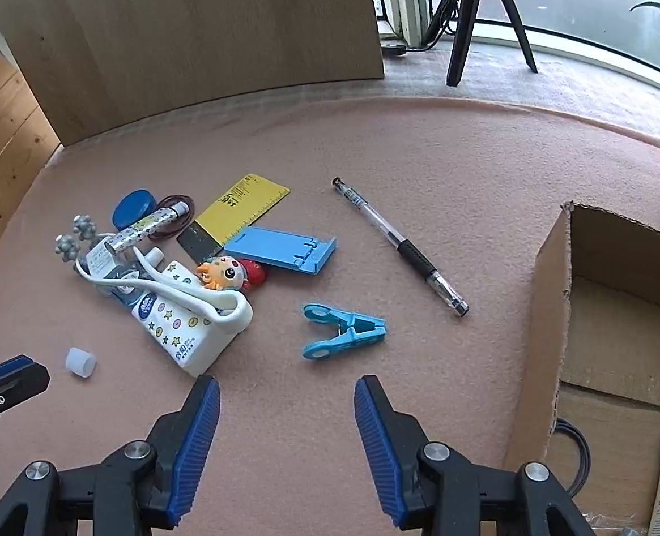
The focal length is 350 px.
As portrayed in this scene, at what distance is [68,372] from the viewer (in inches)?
9.28

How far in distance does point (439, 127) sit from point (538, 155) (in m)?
0.099

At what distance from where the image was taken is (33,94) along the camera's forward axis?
37.8 cm

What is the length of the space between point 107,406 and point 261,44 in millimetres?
409

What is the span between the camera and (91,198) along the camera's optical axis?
1.172 ft

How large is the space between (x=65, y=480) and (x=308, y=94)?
410 mm

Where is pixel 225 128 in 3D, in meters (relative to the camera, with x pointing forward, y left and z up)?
(0.361, 0.113, 0.160)

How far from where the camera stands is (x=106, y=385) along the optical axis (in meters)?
0.224

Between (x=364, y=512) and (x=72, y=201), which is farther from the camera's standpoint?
(x=72, y=201)

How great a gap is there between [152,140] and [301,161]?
228 mm

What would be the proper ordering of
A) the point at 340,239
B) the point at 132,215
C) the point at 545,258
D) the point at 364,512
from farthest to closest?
the point at 132,215
the point at 340,239
the point at 545,258
the point at 364,512

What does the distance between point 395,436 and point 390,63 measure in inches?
17.23

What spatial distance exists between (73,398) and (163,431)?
0.780 feet

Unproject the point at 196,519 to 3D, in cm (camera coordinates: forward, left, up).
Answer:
(16.7, 8.0, -15.9)

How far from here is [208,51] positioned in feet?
1.164

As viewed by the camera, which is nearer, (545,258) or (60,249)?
(545,258)

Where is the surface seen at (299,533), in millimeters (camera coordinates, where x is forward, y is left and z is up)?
(159, 12, -152)

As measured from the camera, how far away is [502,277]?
0.726 ft

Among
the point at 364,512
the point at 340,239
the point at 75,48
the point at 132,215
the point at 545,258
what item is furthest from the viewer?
the point at 75,48

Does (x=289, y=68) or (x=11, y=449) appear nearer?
(x=11, y=449)

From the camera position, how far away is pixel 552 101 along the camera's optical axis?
31.6 centimetres

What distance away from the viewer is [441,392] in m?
0.191

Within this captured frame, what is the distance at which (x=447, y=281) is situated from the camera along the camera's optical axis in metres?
0.226
